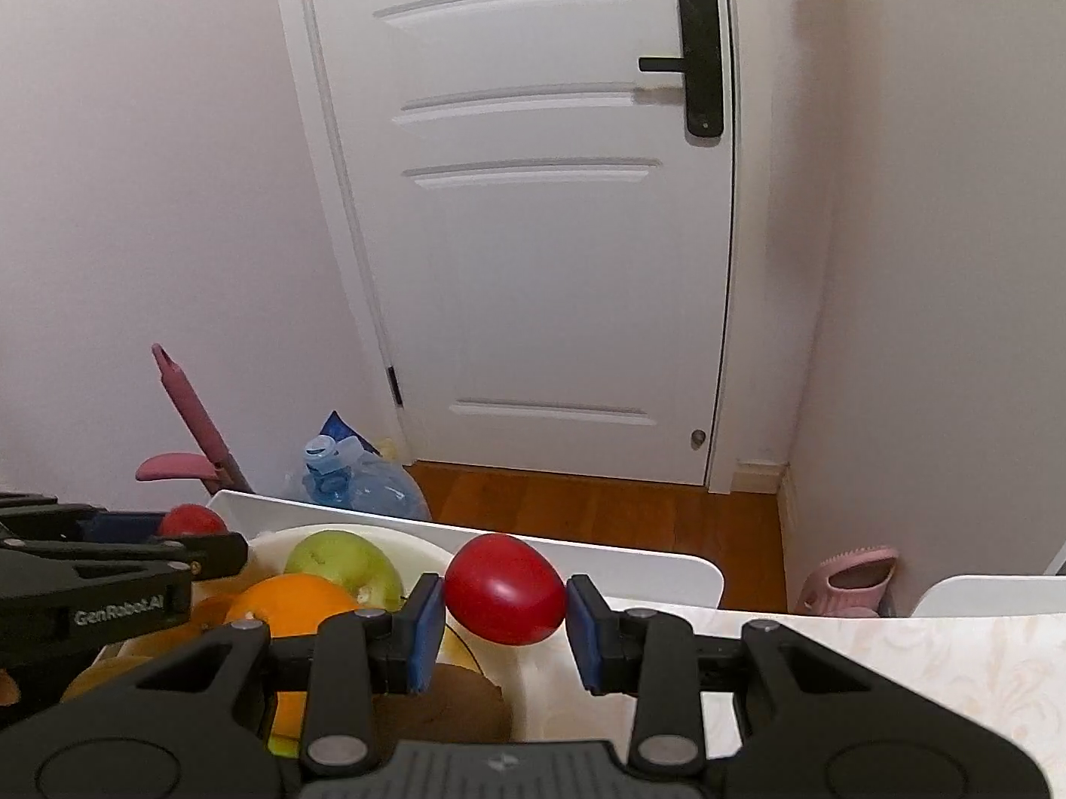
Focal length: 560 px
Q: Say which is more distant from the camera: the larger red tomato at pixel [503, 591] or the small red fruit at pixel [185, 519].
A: The small red fruit
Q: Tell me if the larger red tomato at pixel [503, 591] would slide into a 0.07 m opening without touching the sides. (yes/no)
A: Yes
